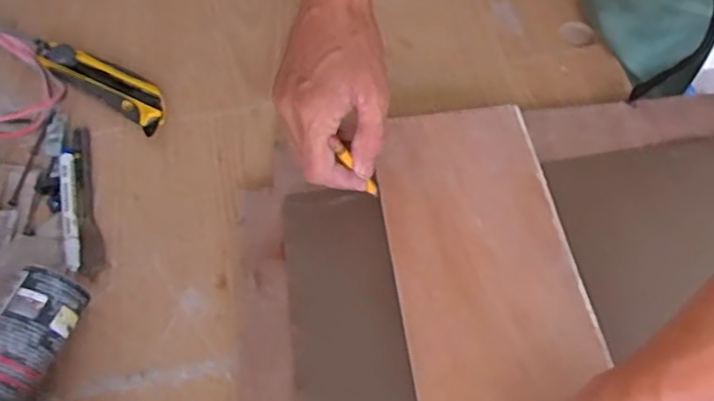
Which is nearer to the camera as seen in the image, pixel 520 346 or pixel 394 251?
pixel 520 346

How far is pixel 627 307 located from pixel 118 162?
42.4 centimetres

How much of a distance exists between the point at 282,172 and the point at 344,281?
100mm

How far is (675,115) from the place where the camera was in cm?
54.4

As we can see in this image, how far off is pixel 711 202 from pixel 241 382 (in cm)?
39.3

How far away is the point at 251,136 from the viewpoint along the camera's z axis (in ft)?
1.873

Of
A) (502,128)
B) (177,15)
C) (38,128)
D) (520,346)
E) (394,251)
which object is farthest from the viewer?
(177,15)

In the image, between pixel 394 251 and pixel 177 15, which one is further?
pixel 177 15

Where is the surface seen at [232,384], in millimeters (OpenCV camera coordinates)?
(-82, 122, 452)

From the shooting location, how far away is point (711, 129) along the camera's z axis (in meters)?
0.542

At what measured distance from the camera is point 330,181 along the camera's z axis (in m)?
0.439

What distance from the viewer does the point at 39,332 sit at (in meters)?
0.441

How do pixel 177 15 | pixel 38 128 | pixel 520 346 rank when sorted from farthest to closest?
pixel 177 15
pixel 38 128
pixel 520 346

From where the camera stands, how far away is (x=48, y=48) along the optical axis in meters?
0.613

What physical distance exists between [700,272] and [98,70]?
21.30 inches

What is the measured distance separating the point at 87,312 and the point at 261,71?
0.836ft

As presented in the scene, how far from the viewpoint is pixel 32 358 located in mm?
435

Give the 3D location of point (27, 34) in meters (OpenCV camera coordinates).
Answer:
(-0.300, -0.153, 0.628)

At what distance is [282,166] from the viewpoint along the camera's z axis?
0.532m

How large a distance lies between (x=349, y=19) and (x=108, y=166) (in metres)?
0.252

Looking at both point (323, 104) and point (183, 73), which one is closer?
point (323, 104)

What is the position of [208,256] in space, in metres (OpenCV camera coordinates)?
(-0.110, 0.041, 0.509)

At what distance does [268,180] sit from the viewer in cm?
53.8
